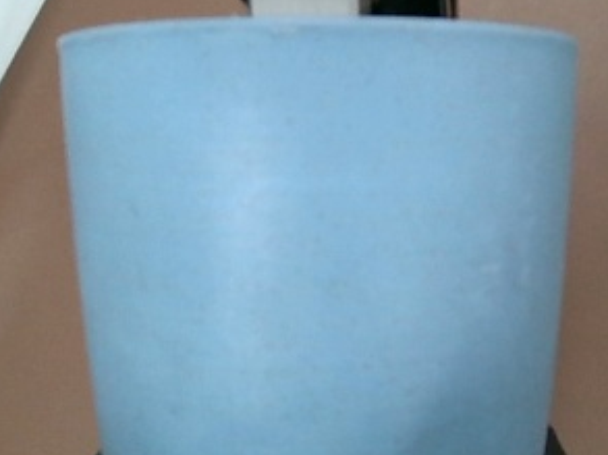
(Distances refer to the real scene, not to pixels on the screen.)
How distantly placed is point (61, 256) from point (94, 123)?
1.982 feet

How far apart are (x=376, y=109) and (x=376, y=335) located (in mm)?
27

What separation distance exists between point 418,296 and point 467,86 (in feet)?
0.084

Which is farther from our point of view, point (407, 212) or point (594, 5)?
point (594, 5)

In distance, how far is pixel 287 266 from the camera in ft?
0.310

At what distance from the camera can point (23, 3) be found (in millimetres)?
744

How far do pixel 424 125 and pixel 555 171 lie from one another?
0.025 m

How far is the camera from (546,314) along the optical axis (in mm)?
114

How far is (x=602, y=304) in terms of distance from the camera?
0.568 meters

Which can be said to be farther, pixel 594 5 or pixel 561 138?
pixel 594 5

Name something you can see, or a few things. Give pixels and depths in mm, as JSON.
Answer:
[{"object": "cup", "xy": [320, 362], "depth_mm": 98}]

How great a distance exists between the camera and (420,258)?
96 millimetres

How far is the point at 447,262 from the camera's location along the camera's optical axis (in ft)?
0.318

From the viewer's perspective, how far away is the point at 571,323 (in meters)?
0.572

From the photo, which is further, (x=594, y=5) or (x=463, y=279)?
(x=594, y=5)

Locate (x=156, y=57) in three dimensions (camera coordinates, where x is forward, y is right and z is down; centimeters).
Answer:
(9.1, -1.6, -1.9)

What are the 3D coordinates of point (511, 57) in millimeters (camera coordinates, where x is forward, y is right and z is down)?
(93, 25, -20)

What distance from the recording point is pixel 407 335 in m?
0.098
